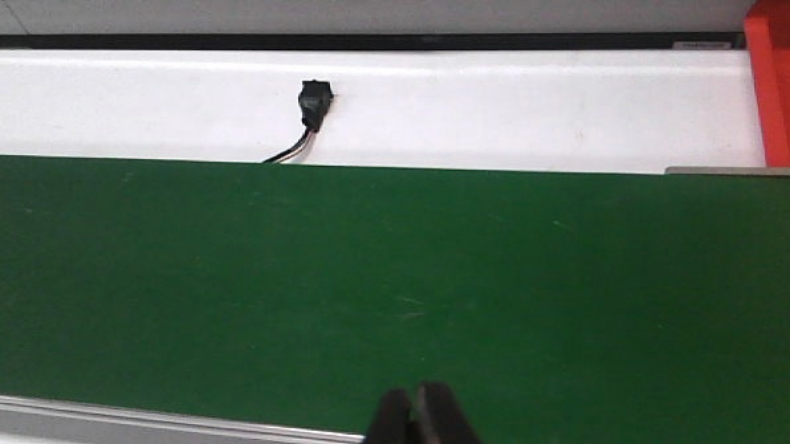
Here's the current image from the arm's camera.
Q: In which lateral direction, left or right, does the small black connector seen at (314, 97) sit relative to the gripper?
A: left
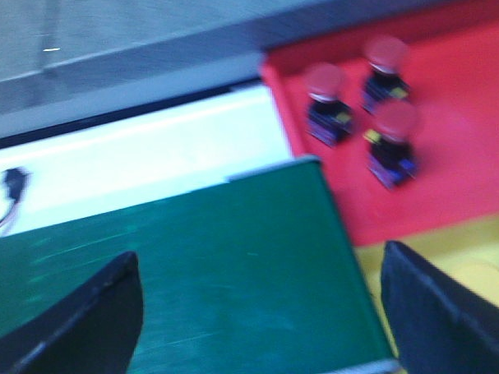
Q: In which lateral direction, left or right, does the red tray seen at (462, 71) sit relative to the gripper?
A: right
